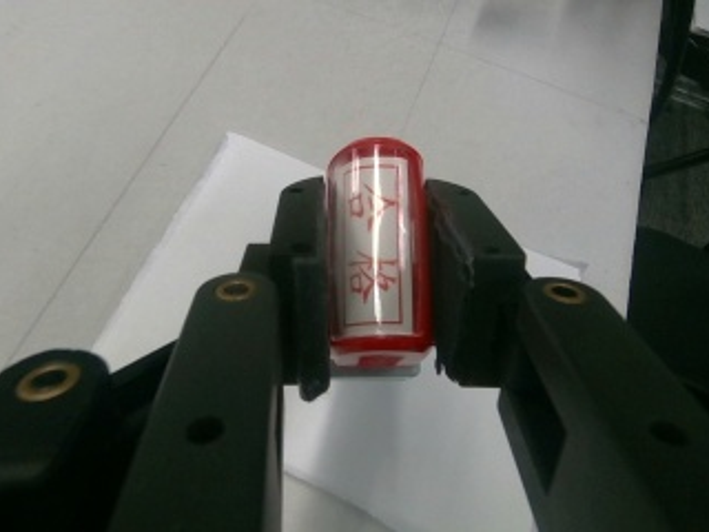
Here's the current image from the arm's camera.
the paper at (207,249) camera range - 0.176 m.
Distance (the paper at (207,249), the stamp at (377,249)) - 0.096 m.
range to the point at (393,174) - 0.104 m.
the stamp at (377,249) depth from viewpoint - 0.100 m.
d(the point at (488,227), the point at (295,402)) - 0.096 m.
